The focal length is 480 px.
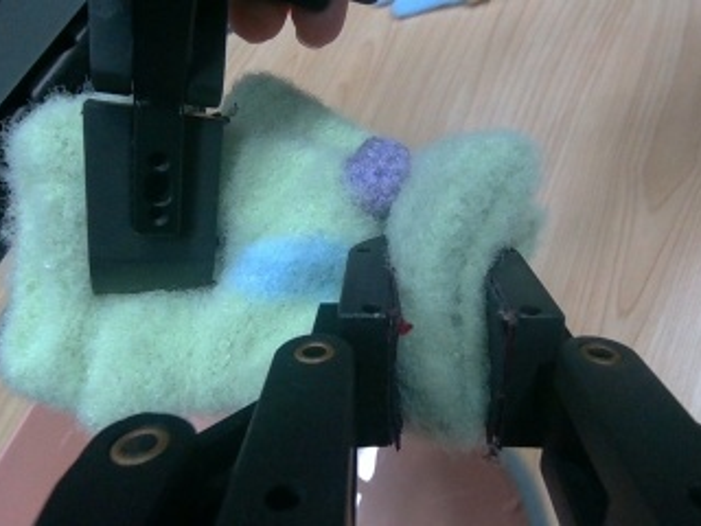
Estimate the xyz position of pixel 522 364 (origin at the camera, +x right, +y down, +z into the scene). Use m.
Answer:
(0.027, 0.016, 0.072)

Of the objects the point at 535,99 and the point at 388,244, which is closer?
the point at 388,244

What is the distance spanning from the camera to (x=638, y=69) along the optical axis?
26.3 centimetres

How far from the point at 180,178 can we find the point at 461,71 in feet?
0.920

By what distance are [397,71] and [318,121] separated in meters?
0.261

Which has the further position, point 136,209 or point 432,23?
point 432,23

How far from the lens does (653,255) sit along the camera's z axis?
218 mm

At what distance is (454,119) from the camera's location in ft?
0.990

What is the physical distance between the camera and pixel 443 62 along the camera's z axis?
32.7 cm

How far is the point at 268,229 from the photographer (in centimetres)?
9.8

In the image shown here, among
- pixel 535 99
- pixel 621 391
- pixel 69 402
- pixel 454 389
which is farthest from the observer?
pixel 535 99

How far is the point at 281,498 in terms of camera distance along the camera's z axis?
48mm

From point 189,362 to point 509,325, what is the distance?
6.2 centimetres

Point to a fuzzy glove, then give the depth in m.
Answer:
[283,264], 0.097 m

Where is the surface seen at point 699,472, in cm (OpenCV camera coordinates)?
(3.6, 2.1, 4.6)

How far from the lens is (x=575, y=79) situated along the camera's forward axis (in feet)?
0.910

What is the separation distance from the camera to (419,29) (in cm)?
35.0

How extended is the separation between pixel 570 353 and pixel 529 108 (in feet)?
0.830
